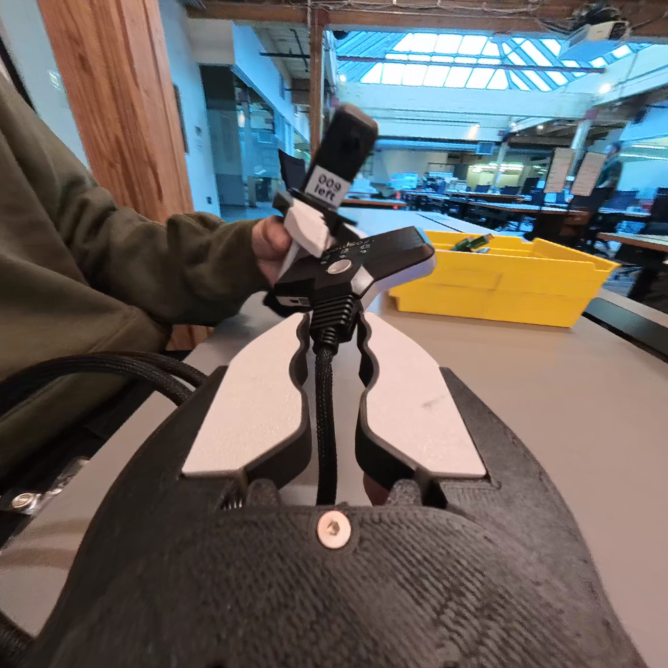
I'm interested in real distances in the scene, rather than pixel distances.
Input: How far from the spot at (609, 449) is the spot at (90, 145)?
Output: roughly 109 centimeters
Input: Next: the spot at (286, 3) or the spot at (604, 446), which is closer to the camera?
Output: the spot at (604, 446)
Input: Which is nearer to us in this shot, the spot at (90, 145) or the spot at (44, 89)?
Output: the spot at (90, 145)
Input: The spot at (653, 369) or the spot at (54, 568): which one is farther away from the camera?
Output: the spot at (653, 369)
